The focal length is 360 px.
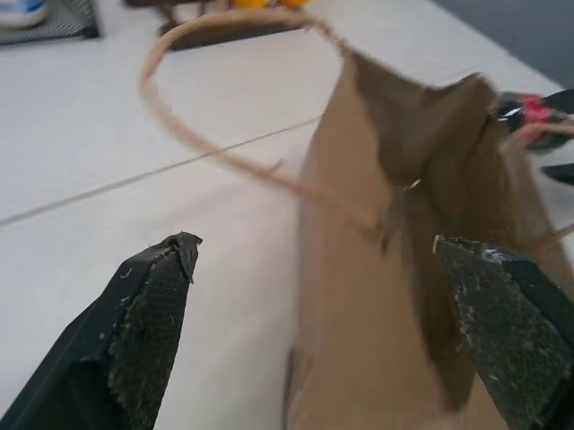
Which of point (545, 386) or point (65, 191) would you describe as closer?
point (545, 386)

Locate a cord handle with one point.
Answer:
(240, 163)

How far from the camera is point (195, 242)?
10.5cm

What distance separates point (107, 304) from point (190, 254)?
1.46 inches

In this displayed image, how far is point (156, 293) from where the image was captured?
0.245 ft

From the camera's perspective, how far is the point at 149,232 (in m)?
0.261

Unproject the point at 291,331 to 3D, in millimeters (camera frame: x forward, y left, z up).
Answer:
(240, -4, -76)

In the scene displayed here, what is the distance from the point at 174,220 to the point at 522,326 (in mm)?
241

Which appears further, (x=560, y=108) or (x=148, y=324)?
(x=560, y=108)

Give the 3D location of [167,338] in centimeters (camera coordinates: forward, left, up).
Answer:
(8.0, 2.7, -2.7)

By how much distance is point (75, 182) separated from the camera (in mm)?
273

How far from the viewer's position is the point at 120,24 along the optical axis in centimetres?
40.1

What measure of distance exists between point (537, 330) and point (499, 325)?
1.1 cm

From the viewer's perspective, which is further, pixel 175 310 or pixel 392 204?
pixel 392 204

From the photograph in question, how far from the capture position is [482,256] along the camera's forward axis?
0.082 metres

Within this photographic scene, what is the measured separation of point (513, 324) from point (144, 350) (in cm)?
7.3

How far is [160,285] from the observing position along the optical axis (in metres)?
0.078

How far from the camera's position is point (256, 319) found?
239 millimetres
